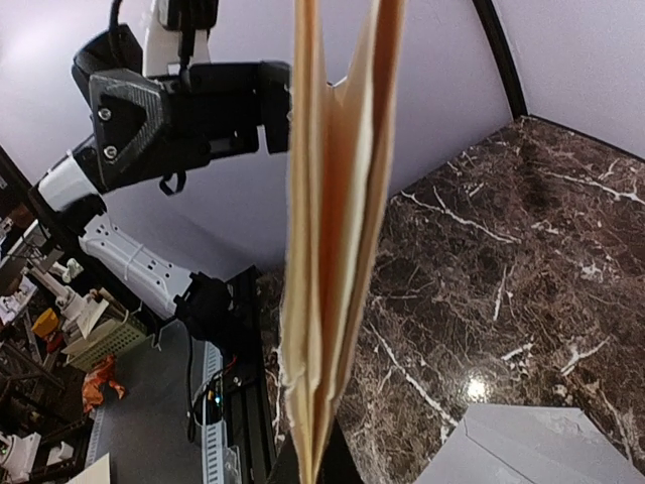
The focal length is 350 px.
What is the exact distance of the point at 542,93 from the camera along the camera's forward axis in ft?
1.879

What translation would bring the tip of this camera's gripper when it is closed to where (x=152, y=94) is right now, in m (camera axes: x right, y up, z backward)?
(-0.067, 0.114, -0.031)

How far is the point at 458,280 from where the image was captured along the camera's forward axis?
44.5 centimetres

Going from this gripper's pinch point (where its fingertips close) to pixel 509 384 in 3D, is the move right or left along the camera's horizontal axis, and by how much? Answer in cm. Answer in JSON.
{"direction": "right", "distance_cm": 20.8}

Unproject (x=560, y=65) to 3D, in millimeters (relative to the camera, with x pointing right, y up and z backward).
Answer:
(464, 333, -472)

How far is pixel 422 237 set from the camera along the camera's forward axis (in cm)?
54.5

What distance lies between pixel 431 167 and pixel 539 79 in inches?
12.52

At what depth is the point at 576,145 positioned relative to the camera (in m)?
0.483

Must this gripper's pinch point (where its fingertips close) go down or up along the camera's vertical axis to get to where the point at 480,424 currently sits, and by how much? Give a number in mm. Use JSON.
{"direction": "down", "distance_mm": 132}

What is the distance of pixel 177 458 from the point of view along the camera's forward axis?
0.447 metres

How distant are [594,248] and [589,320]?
4.35 inches

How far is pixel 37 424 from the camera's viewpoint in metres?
1.837

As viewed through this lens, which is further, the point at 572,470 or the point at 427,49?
the point at 427,49

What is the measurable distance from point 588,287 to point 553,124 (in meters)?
0.414

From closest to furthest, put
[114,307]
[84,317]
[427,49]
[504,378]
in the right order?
[504,378] < [427,49] < [114,307] < [84,317]

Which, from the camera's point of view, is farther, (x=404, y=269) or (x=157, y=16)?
(x=404, y=269)

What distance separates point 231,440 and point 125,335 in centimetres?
46.8

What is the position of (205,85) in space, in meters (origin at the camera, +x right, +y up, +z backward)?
(-0.068, 0.099, -0.196)

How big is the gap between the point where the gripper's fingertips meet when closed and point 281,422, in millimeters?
381

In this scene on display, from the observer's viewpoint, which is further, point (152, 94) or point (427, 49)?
point (427, 49)

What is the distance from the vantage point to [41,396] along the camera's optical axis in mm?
2328

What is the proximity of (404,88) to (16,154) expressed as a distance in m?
0.815

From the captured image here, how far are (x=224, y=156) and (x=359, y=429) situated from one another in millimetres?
328

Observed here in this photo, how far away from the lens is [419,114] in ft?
2.161

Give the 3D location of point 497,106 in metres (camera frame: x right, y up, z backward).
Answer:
(0.426, 0.315, -0.678)

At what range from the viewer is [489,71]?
63.5 cm

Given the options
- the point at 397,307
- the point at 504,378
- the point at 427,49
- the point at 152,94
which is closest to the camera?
the point at 152,94
